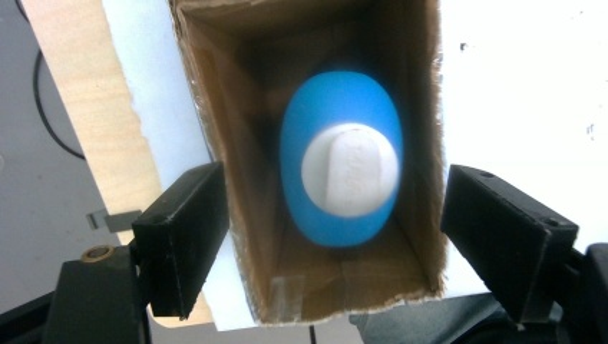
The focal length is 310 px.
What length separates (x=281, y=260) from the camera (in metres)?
0.190

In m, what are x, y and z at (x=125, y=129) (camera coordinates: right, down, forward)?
(-0.179, -0.042, 0.312)

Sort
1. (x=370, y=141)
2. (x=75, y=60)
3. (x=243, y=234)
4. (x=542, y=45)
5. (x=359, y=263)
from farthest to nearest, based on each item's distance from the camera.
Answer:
(x=75, y=60), (x=542, y=45), (x=359, y=263), (x=243, y=234), (x=370, y=141)

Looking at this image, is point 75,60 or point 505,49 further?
point 75,60

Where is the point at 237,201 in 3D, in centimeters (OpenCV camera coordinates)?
(-3.0, 1.4, 14.5)

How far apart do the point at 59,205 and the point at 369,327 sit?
1.064m

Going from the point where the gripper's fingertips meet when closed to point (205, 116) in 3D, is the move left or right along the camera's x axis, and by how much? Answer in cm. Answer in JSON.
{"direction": "left", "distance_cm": 5.1}

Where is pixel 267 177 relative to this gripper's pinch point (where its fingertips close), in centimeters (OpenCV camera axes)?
(-3.5, -0.3, 10.2)

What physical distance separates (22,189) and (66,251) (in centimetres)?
24.4

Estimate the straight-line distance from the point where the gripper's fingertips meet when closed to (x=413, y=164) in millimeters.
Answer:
64

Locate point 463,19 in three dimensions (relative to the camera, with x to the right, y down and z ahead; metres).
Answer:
(0.137, -0.129, 0.261)

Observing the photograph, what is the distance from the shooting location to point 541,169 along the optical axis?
29.4 cm

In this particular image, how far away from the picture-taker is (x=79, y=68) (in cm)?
29.8

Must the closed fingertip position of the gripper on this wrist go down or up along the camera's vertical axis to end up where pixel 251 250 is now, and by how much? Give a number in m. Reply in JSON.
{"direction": "down", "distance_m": 0.032}

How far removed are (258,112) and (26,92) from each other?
42.36 inches

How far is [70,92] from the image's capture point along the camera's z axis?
1.000 feet

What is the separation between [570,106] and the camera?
0.277 meters

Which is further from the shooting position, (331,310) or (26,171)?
(26,171)

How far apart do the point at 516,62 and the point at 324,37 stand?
16.9cm

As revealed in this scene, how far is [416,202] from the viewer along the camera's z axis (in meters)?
0.159

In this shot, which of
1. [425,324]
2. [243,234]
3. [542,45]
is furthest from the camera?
[425,324]

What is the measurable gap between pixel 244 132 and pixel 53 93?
105.3cm

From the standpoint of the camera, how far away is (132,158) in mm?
320

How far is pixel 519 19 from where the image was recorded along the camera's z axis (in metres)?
0.260

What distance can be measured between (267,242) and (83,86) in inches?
10.29

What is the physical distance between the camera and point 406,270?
163mm

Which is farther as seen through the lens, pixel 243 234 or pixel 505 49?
pixel 505 49
